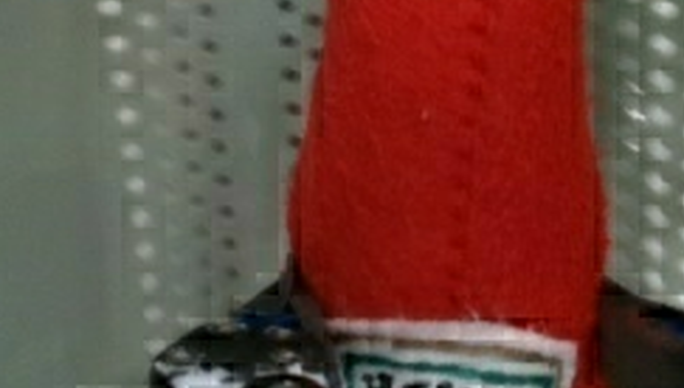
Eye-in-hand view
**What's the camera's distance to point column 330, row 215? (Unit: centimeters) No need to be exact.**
About 15 centimeters

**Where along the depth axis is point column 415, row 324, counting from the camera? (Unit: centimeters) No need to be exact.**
About 15 centimeters

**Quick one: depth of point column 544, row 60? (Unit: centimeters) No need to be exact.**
About 15 centimeters

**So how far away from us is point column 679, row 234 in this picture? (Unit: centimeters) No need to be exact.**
About 20 centimeters

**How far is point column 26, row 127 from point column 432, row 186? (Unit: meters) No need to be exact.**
About 0.09 meters

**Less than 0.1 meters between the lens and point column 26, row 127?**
No

